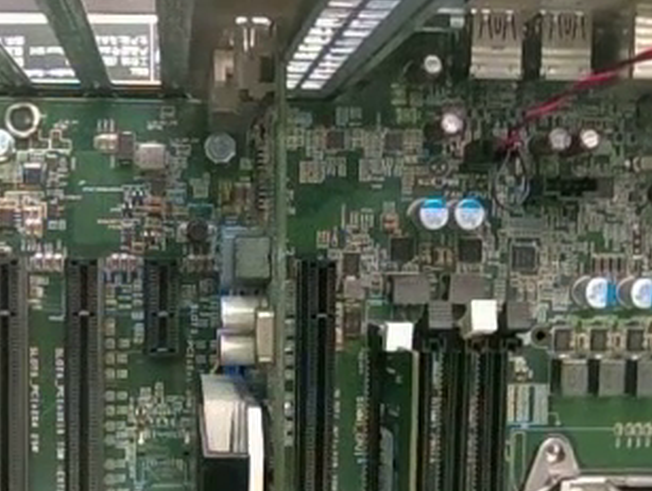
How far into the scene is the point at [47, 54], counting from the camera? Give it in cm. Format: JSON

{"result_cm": 18.1}

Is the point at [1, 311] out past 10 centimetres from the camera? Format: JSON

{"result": true}

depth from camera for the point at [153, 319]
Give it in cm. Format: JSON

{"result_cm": 21.9}

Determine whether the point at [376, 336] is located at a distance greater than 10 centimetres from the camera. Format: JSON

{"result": true}

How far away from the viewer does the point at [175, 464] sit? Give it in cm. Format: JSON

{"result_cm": 22.0}

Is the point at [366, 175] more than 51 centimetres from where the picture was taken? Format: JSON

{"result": false}

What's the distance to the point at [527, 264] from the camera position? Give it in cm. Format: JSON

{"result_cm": 23.8}

